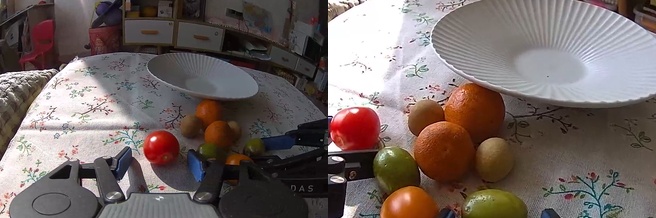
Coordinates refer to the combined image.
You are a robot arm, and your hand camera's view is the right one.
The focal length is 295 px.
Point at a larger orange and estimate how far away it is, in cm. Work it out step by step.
Position in the image: (474, 112)
Opposite edges: (453, 90), (500, 130)
Apparent span = √((500 - 453)² + (130 - 90)²) = 62 px
True span ≈ 4.1 cm
Distance = focal length · true span / apparent span = 295 · 4.1 / 62 = 19.5 cm
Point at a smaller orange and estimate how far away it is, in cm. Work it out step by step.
Position in the image: (444, 151)
Opposite edges: (422, 130), (467, 173)
Apparent span = √((467 - 422)² + (173 - 130)²) = 62 px
True span ≈ 3.8 cm
Distance = focal length · true span / apparent span = 295 · 3.8 / 62 = 18.1 cm
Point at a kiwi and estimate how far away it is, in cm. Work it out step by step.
Position in the image: (425, 116)
Opposite edges: (407, 124), (440, 105)
Apparent span = √((440 - 407)² + (124 - 105)²) = 38 px
True span ≈ 2.6 cm
Distance = focal length · true span / apparent span = 295 · 2.6 / 38 = 20.2 cm
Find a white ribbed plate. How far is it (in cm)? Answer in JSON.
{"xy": [553, 55], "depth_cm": 27.4}
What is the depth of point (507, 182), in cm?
18.1
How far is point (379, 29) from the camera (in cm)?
32.8
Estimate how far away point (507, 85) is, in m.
0.19
